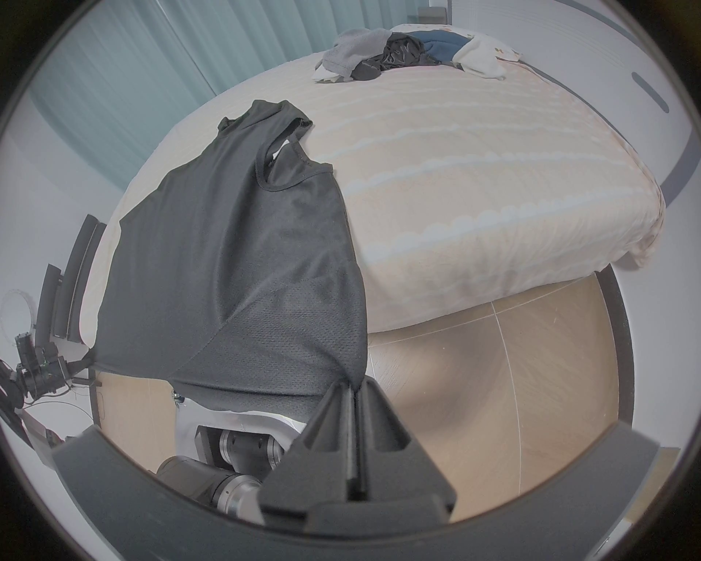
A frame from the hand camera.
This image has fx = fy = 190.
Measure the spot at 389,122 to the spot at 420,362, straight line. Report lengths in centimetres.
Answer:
55.8
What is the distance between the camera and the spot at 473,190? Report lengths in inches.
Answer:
6.1
